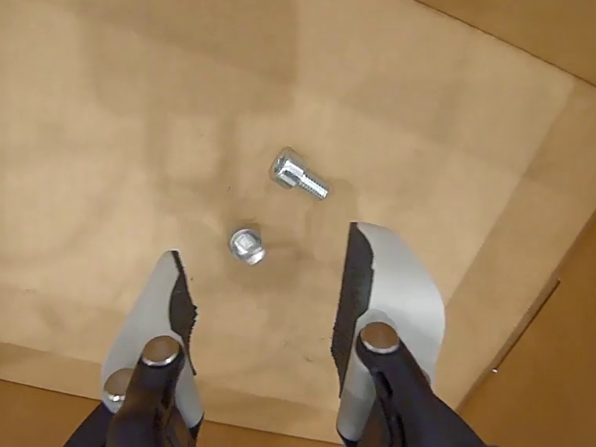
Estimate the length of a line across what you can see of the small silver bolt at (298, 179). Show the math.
Real span ≈ 2.0 cm
Edge pixels: (276, 157), (316, 198)
Span in the image = √((316 - 276)² + (198 - 157)²) = 57 px
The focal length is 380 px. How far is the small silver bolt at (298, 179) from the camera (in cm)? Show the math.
Distance from the camera = focal length × real span / span in the image = 380 × 2.0 / 57 = 13.3 cm
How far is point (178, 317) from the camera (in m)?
0.105
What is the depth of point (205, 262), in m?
0.156
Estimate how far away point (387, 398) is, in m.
0.078
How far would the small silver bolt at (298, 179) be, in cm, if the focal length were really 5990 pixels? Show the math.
Distance from the camera = focal length × real span / span in the image = 5990 × 2.0 / 57 = 210.2 cm
